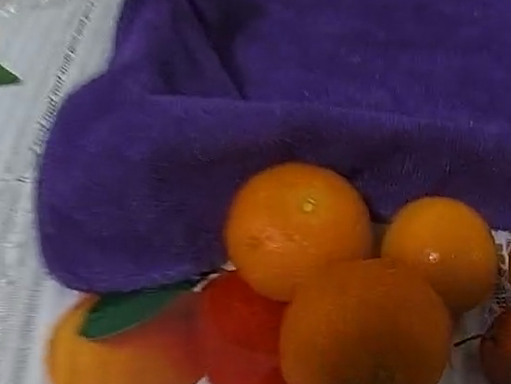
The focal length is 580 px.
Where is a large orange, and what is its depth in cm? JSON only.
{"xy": [364, 343], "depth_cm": 12.3}
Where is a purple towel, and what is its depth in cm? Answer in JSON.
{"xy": [400, 44], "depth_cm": 23.4}
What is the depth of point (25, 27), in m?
0.222
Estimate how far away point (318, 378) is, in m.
0.125
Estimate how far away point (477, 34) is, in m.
0.250
